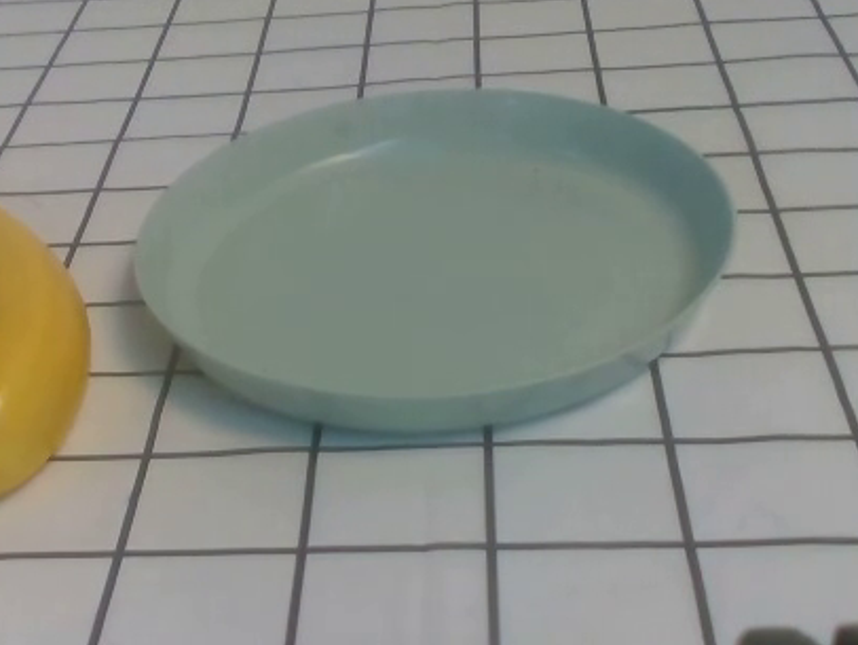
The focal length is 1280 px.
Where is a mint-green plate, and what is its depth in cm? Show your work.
Location: (474, 256)
Opposite edges: (142, 288), (731, 234)
Size in pixels = sqrt((731 - 142)**2 + (288 - 234)**2) = 591 px
True size ~ 19.9 cm
Depth = focal length * true size / size in pixels = 1280 * 19.9 / 591 = 43.1 cm
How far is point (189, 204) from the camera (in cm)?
48.5
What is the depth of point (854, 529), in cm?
34.0
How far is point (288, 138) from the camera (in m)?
0.518
